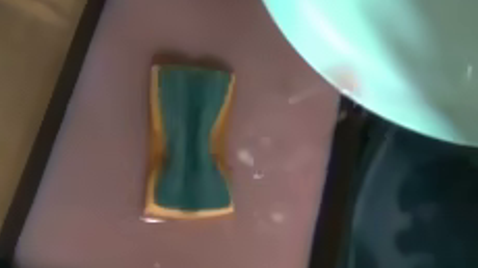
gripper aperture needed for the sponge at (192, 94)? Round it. 4 cm.
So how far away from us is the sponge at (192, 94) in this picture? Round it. 42 cm.
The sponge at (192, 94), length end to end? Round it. 9 cm.
